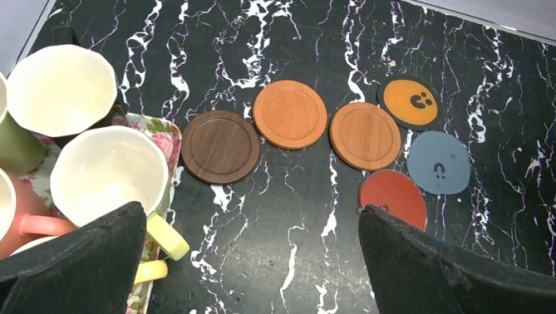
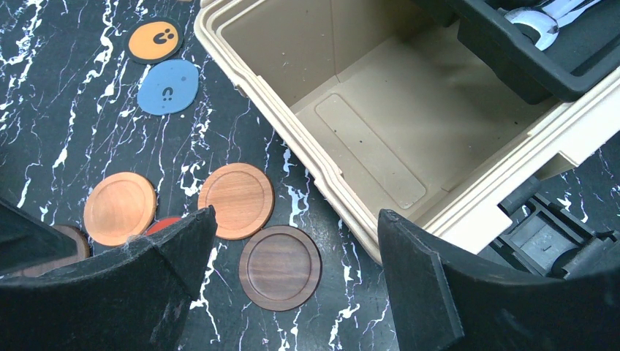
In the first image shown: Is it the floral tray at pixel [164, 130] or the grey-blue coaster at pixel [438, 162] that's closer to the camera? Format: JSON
{"estimate": "floral tray"}
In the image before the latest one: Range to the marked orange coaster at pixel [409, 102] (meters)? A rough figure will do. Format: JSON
{"estimate_m": 0.48}
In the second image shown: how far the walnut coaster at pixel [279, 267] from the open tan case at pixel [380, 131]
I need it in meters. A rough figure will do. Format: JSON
{"estimate_m": 0.19}
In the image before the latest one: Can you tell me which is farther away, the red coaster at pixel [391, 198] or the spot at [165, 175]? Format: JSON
{"estimate": "red coaster at pixel [391, 198]"}
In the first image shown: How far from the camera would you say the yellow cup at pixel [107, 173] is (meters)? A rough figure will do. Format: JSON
{"estimate_m": 0.26}
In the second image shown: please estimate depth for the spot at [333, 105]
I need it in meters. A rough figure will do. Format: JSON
{"estimate_m": 0.39}
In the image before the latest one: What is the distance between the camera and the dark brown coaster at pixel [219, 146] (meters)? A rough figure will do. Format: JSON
{"estimate_m": 0.40}
